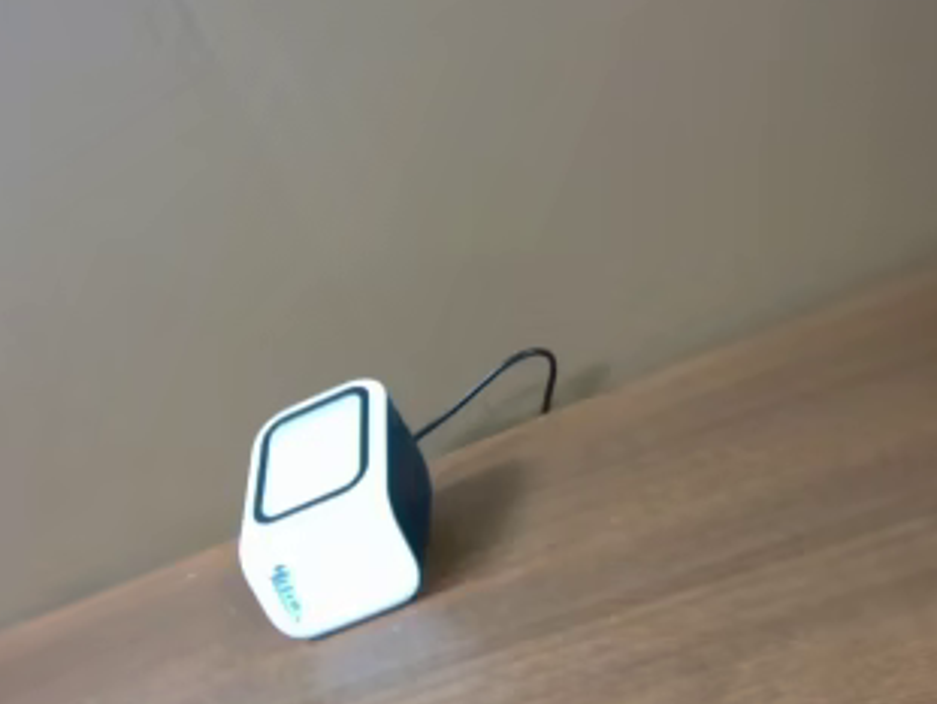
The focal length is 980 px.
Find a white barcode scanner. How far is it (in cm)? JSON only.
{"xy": [340, 472], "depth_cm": 52.1}
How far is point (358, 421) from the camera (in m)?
0.55
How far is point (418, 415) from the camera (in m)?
0.68
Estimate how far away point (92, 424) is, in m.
0.68
